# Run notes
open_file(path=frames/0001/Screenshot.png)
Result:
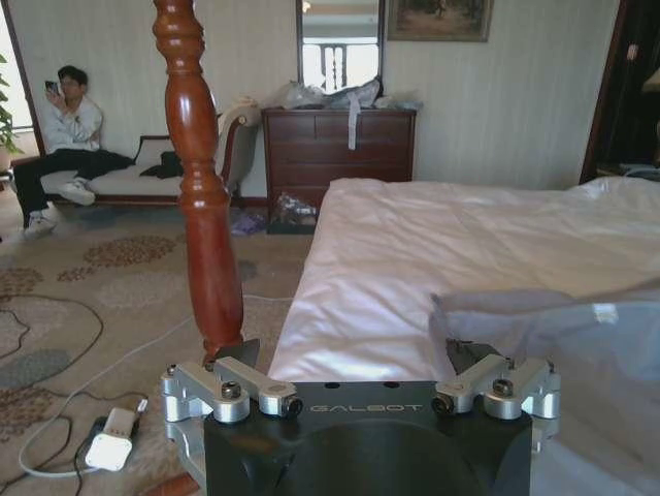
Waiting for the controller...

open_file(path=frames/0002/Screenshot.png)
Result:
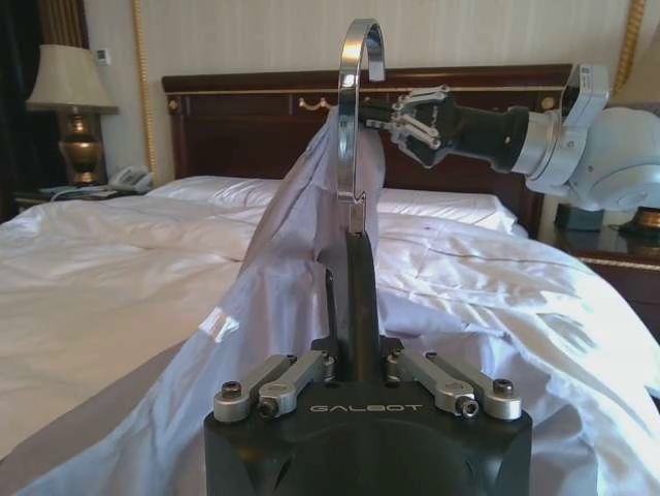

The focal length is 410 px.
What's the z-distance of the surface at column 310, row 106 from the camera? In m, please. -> 1.97
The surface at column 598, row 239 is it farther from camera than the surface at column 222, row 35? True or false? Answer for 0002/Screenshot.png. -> False
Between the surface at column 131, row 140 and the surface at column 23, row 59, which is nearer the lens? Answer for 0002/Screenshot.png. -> surface at column 131, row 140
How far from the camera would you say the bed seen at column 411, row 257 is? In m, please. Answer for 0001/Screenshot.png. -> 0.98
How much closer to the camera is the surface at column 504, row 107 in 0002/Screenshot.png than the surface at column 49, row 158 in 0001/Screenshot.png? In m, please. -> 1.54
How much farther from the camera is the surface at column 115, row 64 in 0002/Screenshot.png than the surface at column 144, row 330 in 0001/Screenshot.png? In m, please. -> 0.52
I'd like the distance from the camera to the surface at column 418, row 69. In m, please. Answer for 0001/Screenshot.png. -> 3.38
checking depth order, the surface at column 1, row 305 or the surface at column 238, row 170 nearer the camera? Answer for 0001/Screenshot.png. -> surface at column 1, row 305
